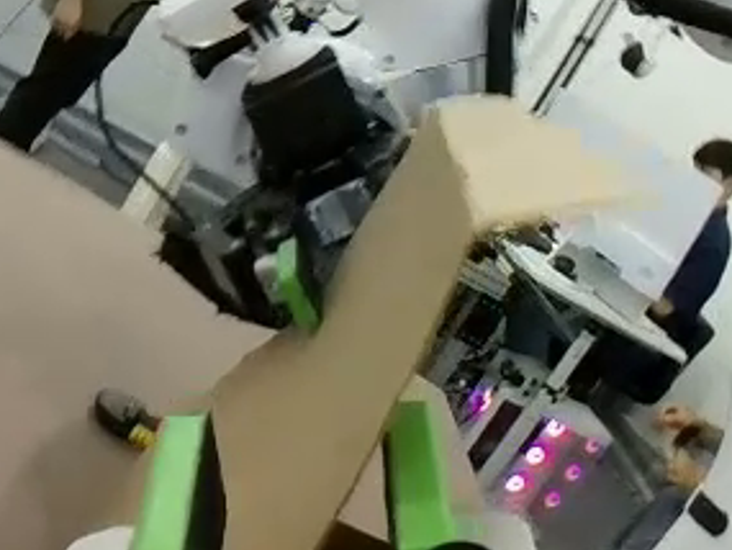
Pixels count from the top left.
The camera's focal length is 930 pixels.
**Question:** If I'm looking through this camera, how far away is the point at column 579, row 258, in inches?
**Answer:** The point at column 579, row 258 sits about 105.1 inches away.

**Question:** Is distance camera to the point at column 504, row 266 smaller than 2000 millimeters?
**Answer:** no

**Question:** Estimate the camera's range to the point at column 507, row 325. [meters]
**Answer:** Depth: 2.881 meters.

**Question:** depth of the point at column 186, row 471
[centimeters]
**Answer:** Around 13.5 centimeters.

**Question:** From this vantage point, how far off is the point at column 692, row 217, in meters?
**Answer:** It's about 2.467 meters away.

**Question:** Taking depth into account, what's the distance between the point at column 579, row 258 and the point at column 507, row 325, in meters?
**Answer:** I get 0.344 meters.

